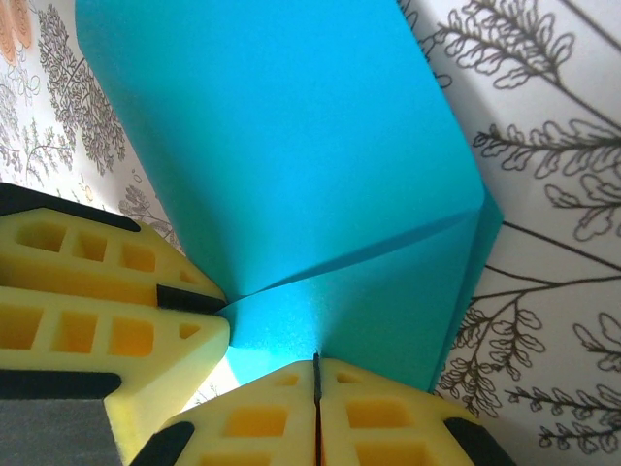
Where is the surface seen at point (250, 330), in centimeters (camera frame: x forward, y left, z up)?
(10.8, 1.8, -2.8)

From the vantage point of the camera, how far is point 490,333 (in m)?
0.06

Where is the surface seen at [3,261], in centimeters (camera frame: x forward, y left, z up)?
(8.7, 7.2, -0.7)

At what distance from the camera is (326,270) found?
0.08m

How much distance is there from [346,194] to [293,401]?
4.0 cm

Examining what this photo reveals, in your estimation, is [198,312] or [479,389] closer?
[479,389]

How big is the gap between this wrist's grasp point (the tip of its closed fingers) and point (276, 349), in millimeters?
16

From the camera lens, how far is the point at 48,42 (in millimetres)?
164

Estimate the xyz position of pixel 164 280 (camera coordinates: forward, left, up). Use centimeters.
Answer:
(10.6, 4.2, -1.3)

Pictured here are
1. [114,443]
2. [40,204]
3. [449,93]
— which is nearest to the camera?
[449,93]

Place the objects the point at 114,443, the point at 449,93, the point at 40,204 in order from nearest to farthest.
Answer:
the point at 449,93, the point at 114,443, the point at 40,204

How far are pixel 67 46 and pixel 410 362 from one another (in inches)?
6.80

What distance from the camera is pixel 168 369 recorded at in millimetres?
86

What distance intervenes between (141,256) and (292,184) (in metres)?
0.06

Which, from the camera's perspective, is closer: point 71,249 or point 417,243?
point 417,243

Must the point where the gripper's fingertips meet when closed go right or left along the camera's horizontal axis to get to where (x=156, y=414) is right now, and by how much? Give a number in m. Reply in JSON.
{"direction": "left", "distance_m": 0.038}

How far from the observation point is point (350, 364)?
0.279ft

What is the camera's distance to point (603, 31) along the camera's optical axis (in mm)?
42

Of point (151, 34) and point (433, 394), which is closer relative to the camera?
point (433, 394)

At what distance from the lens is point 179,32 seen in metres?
0.09

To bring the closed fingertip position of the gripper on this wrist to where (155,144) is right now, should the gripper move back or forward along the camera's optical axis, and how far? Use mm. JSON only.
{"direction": "forward", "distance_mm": 27}

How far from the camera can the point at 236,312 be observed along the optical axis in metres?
0.11

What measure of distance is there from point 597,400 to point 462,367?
1.9cm

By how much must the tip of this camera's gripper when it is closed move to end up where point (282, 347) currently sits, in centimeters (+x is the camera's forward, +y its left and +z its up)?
(0.8, 0.9, 0.5)

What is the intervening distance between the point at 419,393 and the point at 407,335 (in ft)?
0.04

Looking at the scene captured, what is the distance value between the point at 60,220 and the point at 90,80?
71 mm

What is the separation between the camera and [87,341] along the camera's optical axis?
0.09 meters
